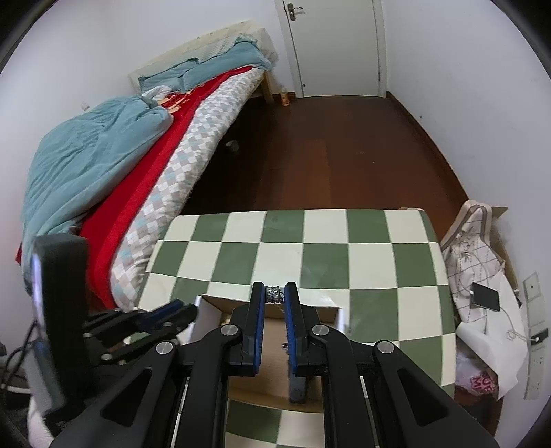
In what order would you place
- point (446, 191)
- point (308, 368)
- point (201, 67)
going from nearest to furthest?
point (308, 368)
point (446, 191)
point (201, 67)

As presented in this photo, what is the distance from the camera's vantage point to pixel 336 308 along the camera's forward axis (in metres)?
0.217

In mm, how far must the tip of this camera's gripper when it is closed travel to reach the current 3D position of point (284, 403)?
172

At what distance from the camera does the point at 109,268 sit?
14.77 inches

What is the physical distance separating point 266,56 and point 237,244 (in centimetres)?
191.0

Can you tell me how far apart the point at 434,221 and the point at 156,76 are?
2.652 m

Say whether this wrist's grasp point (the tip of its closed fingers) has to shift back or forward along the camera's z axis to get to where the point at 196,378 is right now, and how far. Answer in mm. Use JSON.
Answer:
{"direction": "back", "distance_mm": 81}

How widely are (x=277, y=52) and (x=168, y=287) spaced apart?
2.094m

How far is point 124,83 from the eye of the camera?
150.5 centimetres

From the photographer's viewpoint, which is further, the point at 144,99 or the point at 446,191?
the point at 446,191

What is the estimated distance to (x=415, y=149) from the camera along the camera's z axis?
1.102 m

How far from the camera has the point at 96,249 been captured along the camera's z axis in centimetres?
39.1

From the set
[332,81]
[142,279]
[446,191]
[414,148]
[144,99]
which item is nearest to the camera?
[142,279]

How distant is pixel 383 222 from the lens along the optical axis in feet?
1.134

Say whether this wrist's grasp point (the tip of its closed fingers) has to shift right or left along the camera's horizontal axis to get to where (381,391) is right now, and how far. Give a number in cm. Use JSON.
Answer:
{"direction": "right", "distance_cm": 3.1}

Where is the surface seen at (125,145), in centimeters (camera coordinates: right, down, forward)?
(-52.2, -31.0, 56.4)

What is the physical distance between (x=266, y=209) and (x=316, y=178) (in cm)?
32.2

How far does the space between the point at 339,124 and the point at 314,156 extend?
1.557 ft

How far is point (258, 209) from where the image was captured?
40.91 inches

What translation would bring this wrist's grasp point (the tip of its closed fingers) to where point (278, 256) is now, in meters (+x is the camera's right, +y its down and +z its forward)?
(0.006, 0.001, 0.221)

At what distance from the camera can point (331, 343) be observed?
0.214 feet

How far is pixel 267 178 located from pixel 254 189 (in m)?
0.108

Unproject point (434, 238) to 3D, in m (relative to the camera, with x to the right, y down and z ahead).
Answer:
(0.288, 0.008, 0.302)

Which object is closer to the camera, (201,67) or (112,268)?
(112,268)

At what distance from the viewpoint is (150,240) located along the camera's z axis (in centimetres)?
46.1

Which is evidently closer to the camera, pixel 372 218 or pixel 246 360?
pixel 246 360

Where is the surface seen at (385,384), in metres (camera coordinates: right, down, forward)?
(0.033, 0.044, 0.044)
